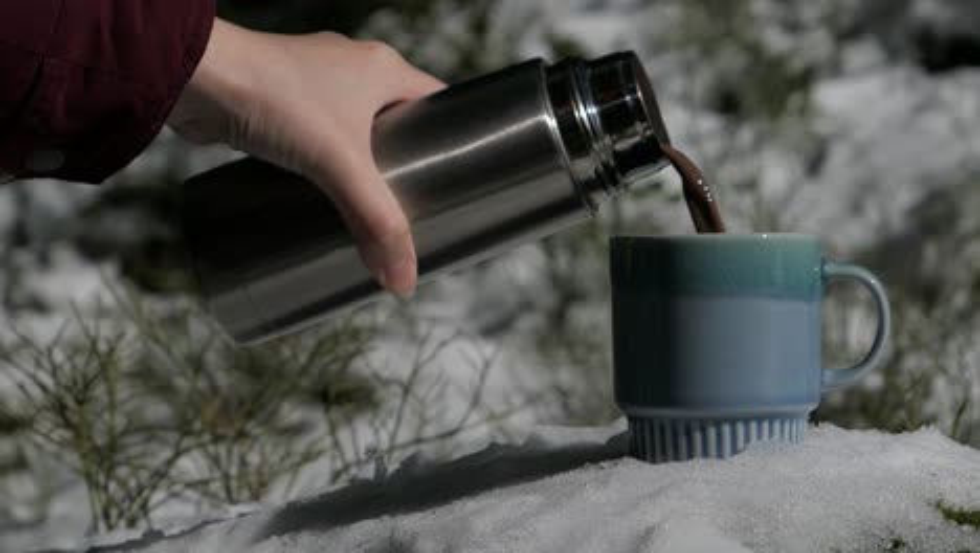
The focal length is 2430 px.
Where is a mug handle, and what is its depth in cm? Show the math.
Position in the image: (880, 332)
Edges: (855, 382), (863, 269)
Size in the image = √((863 − 855)² + (382 − 269)²) = 113 px
Actual size ≈ 4.7 cm
Distance from the camera = focal length × actual size / size in the image = 2430 × 4.7 / 113 = 101.1 cm
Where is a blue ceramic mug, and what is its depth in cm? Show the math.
Position in the image: (725, 340)
Edges: (614, 378), (880, 285)
Size in the image = √((880 − 614)² + (378 − 285)²) = 282 px
Actual size ≈ 11.2 cm
Distance from the camera = focal length × actual size / size in the image = 2430 × 11.2 / 282 = 96.5 cm
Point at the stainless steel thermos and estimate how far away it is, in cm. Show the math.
Position in the image: (438, 183)
Edges: (199, 275), (656, 103)
Size in the image = √((656 − 199)² + (275 − 103)²) = 488 px
Actual size ≈ 21.0 cm
Distance from the camera = focal length × actual size / size in the image = 2430 × 21.0 / 488 = 104.6 cm
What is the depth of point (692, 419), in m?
0.970
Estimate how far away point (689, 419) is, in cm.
97.0
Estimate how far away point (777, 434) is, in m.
0.976
